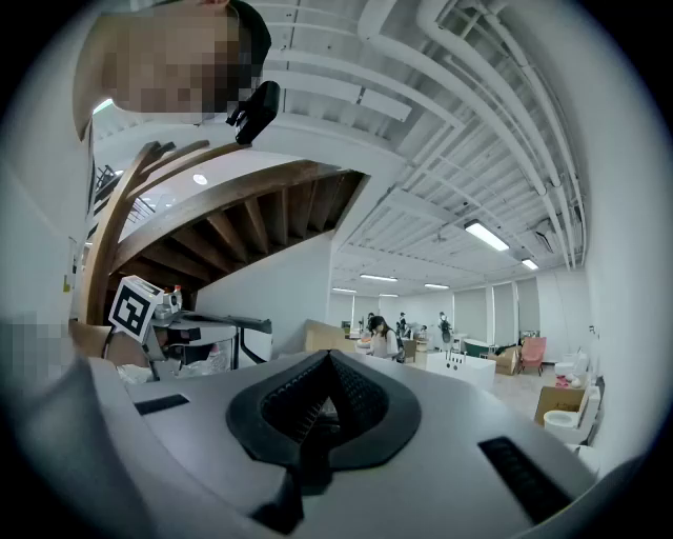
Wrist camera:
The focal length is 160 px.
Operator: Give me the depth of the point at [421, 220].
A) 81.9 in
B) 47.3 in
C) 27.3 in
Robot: A
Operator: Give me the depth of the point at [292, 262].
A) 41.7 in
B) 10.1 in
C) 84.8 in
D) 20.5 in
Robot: C
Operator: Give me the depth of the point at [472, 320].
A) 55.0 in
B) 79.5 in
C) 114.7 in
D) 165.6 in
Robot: D
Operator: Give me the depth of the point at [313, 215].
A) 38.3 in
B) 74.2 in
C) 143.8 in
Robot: B
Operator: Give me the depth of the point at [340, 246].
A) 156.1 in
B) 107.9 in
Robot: B
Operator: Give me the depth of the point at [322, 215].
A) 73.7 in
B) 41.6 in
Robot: A
